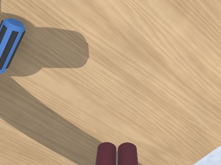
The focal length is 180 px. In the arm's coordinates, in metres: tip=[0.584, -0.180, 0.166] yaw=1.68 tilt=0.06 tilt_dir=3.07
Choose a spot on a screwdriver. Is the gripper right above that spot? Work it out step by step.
Screwdriver: pixel (4, 48)
Spot straight below the gripper: (117, 63)
Error right in the image ≈ -0.127 m
Error up in the image ≈ 0.026 m
Image right, in the arm's axes = (cos(yaw), sin(yaw)) = (cos(1.68), sin(1.68)) = (-0.109, 0.994)
Image up, in the arm's axes = (-sin(yaw), cos(yaw)) = (-0.994, -0.109)
Move = error right × image right + error up × image up = -0.127 × (-0.109, 0.994) + 0.026 × (-0.994, -0.109) = (-0.012, -0.129) m
Target = tip + move = (0.584, -0.180) + (-0.012, -0.129) = (0.572, -0.309) m
Length of the move = √((-0.012)² + (-0.129)²) = 0.130 m
Lined up (within 0.02 m)? 0.130 ≥ 0.02, so no
